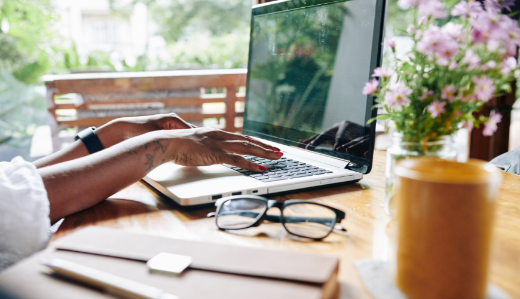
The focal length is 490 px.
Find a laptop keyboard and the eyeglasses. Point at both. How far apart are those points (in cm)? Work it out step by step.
Laptop keyboard: at (279, 168), depth ≈ 70.6 cm
Eyeglasses: at (288, 215), depth ≈ 52.1 cm
Gap across the image ≈ 4.2 cm
Depth gap = 70.6 - 52.1 = 18.5 cm
Distance = √(gap across the image² + depth gap²) = √(4.2² + 18.5²) = 19.0 cm
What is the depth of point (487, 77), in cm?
44.4
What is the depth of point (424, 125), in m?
0.478
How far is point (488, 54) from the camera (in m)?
0.439
